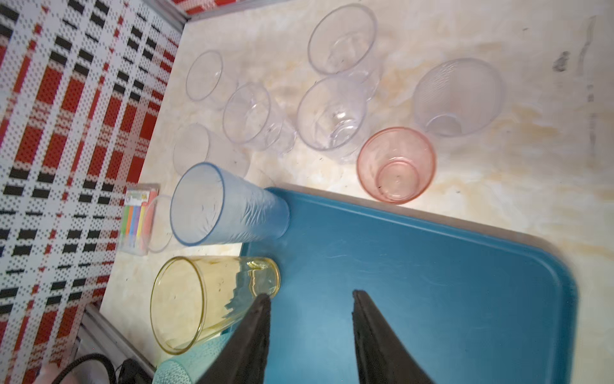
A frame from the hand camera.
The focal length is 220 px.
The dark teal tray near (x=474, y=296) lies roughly 22.9cm from the fingertips.
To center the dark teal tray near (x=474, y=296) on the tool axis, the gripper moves 17.6cm to the right and 11.1cm down.
